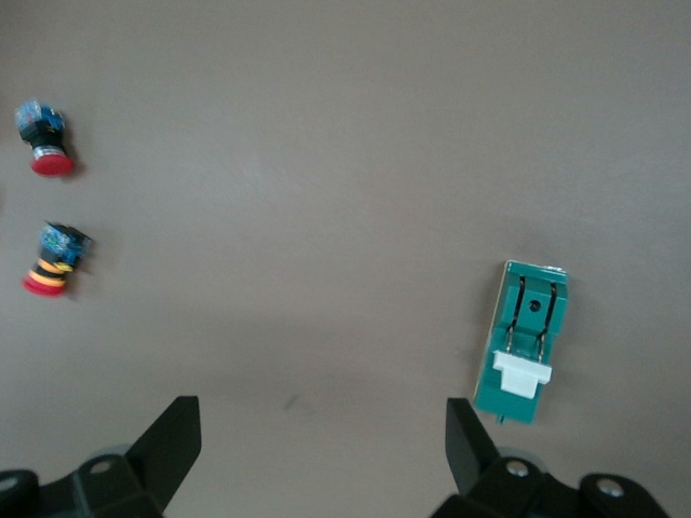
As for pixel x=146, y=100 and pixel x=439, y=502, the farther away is pixel x=146, y=100.
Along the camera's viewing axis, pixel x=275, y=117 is forty-one centimetres out.
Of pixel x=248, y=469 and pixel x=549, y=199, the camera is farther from pixel x=248, y=469.
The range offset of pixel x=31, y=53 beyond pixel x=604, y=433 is fifteen centimetres.
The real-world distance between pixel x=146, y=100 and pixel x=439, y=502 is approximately forty-nine centimetres.
